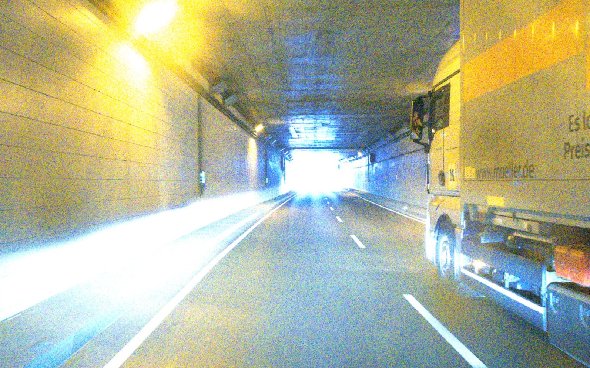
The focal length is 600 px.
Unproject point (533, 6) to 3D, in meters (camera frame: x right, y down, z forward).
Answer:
(2.18, -1.56, 5.47)

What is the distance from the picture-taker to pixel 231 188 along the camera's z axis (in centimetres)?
2370

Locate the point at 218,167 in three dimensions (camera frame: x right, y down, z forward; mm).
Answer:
(-2624, -529, 20446)

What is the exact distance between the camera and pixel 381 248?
44.1ft

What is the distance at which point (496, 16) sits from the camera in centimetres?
641

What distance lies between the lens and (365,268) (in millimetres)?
10558

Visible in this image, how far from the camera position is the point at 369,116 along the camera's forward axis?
103 ft

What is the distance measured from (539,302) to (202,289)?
4.51m

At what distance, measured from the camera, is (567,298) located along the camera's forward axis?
4.96 metres

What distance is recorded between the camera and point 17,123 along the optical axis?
19.3 ft

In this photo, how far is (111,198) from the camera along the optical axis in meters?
8.88

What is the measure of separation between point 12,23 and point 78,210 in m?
2.54

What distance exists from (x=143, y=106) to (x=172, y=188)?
9.19 feet

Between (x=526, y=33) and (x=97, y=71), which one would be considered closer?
(x=526, y=33)

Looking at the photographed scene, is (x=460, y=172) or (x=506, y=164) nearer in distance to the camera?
(x=506, y=164)

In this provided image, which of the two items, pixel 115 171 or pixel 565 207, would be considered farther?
pixel 115 171

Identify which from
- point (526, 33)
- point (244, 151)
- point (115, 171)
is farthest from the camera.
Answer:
point (244, 151)

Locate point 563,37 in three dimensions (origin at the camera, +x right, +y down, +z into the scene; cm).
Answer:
(219, -114, 486)

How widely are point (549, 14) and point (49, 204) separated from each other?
5.37m

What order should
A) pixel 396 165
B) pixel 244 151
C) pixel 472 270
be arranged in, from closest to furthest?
pixel 472 270, pixel 244 151, pixel 396 165

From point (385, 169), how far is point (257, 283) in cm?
3884

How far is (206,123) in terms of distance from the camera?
1805cm

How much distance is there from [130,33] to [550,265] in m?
7.44
